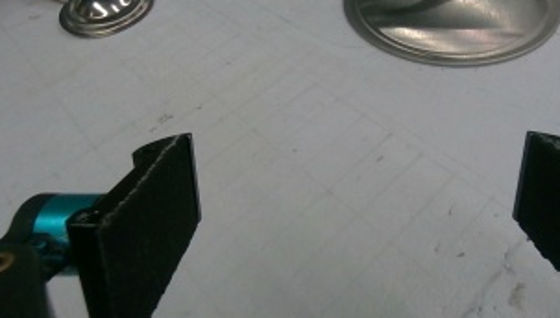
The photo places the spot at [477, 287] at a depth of 15.2 cm.
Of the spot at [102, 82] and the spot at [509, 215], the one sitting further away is the spot at [102, 82].
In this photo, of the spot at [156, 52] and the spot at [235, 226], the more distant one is the spot at [156, 52].
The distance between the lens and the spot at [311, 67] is 24.7 cm.
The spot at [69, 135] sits 24.5 cm from the camera.
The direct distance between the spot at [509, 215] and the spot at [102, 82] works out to 25.1 cm.
